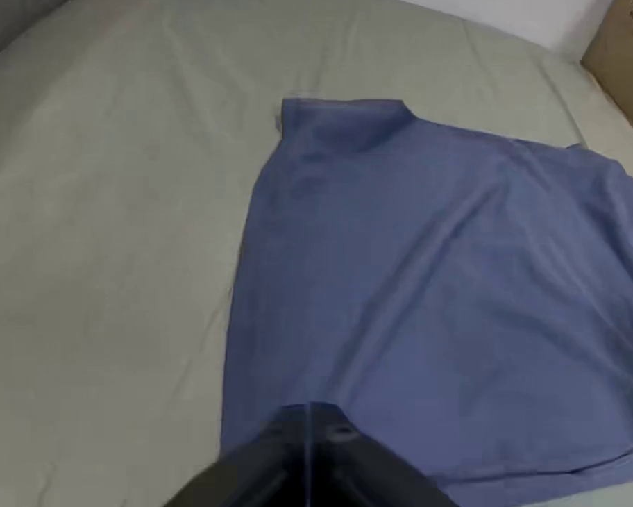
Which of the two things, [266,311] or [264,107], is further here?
[264,107]

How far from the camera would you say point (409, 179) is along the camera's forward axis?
0.443m

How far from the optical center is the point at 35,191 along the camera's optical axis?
0.340 meters

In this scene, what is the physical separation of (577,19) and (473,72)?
66.3 cm

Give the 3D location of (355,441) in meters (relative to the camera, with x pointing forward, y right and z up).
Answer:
(0.085, 0.009, -0.044)

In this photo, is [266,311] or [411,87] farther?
[411,87]

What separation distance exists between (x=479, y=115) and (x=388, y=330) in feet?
1.413

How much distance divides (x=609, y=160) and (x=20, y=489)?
0.831 m

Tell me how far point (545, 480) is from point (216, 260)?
0.343m

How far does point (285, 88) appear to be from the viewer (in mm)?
511

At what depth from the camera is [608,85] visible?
903 mm

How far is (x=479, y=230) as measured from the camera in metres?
0.414

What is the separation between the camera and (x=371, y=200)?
16.12 inches

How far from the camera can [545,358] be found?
333 mm

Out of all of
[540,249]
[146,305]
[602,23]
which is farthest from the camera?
[602,23]

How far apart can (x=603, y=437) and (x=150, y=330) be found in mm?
422

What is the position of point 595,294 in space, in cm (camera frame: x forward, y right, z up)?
(39.3, 33.0, -5.0)

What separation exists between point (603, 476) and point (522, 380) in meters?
0.133

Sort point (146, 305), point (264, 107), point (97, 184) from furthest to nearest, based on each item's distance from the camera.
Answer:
1. point (264, 107)
2. point (97, 184)
3. point (146, 305)

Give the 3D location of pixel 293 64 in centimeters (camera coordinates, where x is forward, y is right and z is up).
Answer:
(55.8, -3.4, 28.8)

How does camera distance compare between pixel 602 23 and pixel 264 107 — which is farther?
pixel 602 23

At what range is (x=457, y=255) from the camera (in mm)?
387

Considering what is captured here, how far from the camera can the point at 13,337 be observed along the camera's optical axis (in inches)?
9.97
